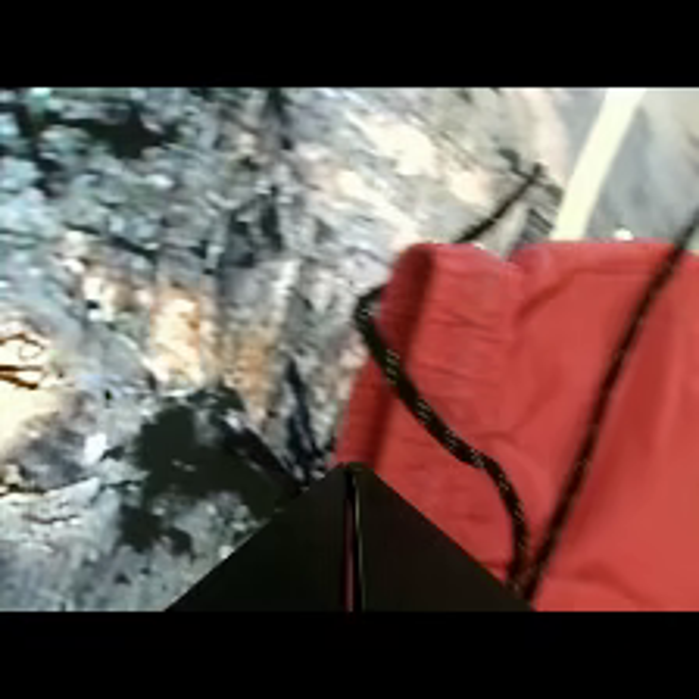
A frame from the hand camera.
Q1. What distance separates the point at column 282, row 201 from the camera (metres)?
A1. 0.25 m from the camera.

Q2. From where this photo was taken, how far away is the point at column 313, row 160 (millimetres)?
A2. 253 mm from the camera.

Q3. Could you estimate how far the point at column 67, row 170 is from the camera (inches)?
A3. Approximately 8 in.

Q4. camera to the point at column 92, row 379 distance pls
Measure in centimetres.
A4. The depth is 23 cm.

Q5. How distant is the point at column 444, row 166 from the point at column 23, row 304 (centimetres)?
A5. Just about 16 cm.

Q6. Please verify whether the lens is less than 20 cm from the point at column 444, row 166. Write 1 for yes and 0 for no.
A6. 0

